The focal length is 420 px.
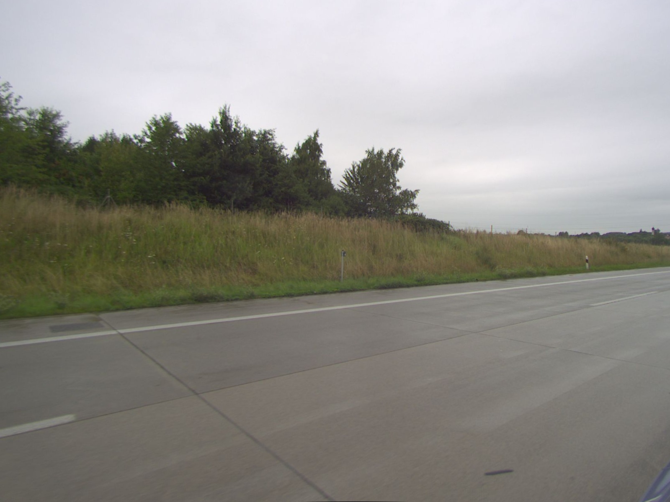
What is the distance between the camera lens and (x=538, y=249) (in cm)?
3245

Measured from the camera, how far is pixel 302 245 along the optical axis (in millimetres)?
20055

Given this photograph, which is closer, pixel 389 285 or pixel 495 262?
pixel 389 285

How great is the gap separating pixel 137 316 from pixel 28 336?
201 cm

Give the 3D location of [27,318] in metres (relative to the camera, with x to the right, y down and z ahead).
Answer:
(-6.28, 1.34, 8.88)

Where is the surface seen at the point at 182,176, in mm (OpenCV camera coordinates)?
(-12141, -5769, 33960)

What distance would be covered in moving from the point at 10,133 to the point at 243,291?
24.5 metres

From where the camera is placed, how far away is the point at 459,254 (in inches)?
1010

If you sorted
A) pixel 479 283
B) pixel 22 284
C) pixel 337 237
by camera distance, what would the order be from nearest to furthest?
pixel 22 284, pixel 479 283, pixel 337 237

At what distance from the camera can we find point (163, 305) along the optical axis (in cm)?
1061

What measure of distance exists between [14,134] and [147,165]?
314 inches

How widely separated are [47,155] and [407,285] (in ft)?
98.7

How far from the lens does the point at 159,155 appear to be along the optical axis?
3237 centimetres

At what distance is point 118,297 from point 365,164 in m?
39.2

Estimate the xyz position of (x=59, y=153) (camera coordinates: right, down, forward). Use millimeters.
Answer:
(-20172, -6882, 31581)

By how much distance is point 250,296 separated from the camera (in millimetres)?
12112

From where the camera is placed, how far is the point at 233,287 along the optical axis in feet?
42.3

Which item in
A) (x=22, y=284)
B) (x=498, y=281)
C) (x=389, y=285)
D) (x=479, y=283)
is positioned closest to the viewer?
(x=22, y=284)

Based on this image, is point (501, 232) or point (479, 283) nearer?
point (479, 283)

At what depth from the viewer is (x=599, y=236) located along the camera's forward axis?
44.7m

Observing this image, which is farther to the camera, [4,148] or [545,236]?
[545,236]

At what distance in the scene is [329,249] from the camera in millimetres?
20547

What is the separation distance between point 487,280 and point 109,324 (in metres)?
15.9
